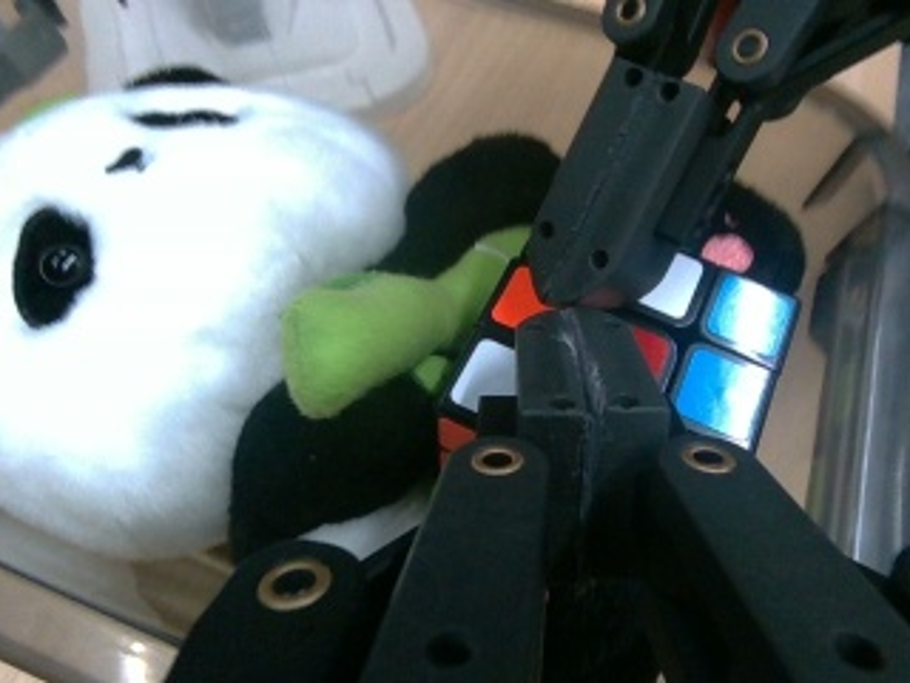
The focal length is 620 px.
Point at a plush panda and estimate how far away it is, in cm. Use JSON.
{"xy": [183, 197], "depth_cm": 13.2}
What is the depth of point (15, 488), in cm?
13.1
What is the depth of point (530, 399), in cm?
7.6
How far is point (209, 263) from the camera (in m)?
0.129
